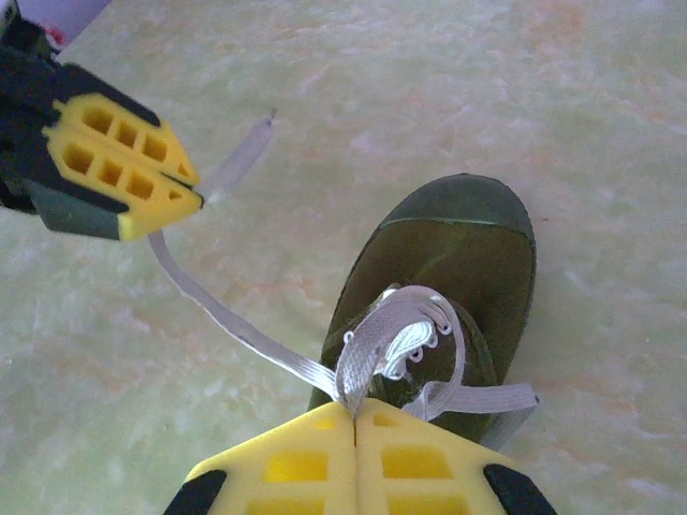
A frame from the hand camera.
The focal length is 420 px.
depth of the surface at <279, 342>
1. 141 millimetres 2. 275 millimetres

2

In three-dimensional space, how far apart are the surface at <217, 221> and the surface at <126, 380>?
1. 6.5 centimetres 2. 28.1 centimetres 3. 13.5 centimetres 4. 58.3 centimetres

3

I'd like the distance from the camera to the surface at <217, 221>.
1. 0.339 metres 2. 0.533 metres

1

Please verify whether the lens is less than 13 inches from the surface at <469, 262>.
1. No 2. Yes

2

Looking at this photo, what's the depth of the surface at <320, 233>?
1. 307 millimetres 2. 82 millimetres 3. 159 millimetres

1

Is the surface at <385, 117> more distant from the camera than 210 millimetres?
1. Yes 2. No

1

